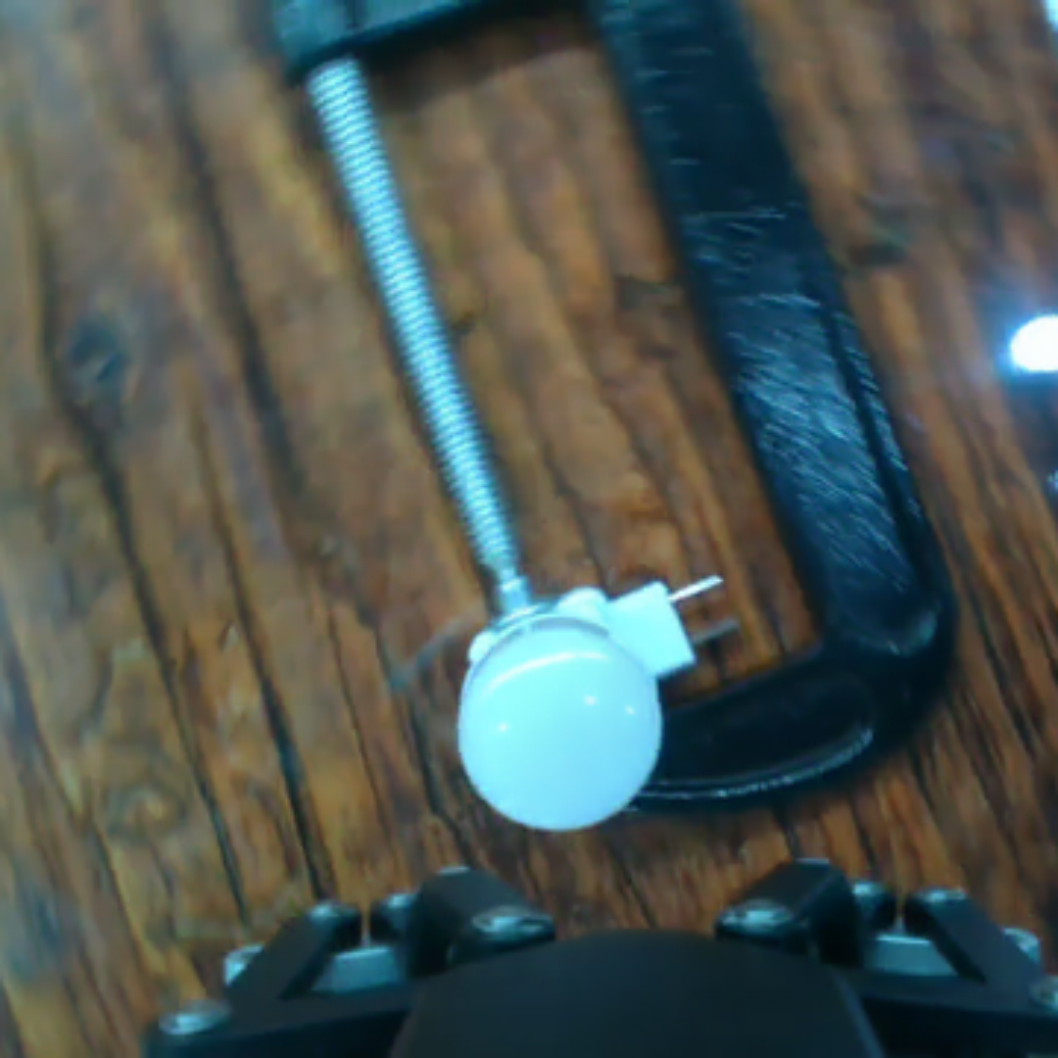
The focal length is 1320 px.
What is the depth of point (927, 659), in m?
0.410
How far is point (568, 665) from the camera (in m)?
0.313
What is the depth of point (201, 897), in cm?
41.5
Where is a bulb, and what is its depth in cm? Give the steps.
Pixel: (556, 721)
Edges: (559, 618), (559, 830)
Size in the image = 830 − 618 = 212 px
Actual size ≈ 5.0 cm
Distance = focal length × actual size / size in the image = 1320 × 5.0 / 212 = 31.1 cm
